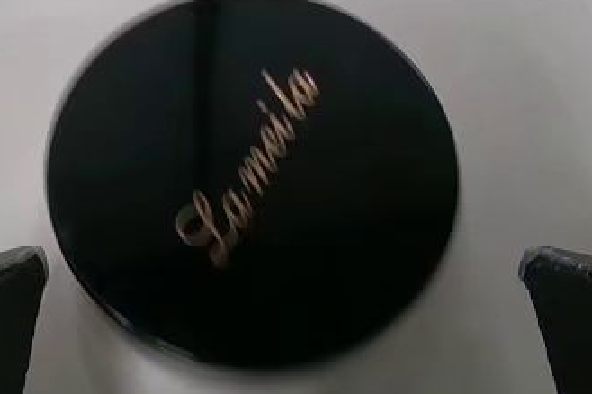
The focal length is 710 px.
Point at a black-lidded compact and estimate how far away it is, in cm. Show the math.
Position in the image: (251, 173)
Edge pixels: (59, 116), (444, 244)
Apparent size = √((444 - 59)² + (244 - 116)²) = 406 px
Physical size ≈ 5.4 cm
Distance = focal length · physical size / apparent size = 710 · 5.4 / 406 = 9.4 cm
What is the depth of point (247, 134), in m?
0.095
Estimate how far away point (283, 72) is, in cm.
9.8
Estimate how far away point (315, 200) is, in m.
0.092
